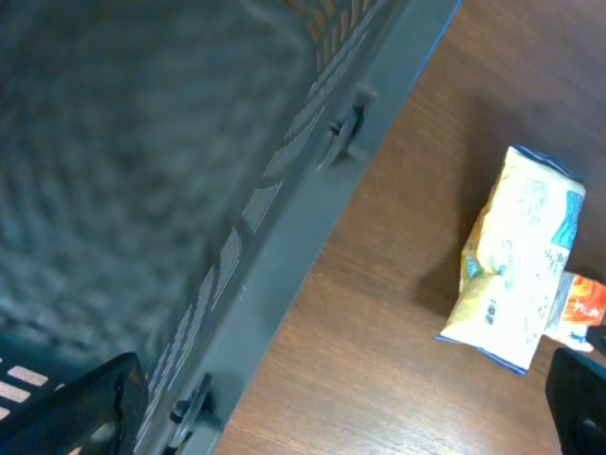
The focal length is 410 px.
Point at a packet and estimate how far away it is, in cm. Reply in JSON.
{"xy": [515, 253], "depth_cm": 41.6}
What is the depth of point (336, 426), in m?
0.416
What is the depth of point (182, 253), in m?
0.366
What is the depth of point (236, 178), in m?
0.375
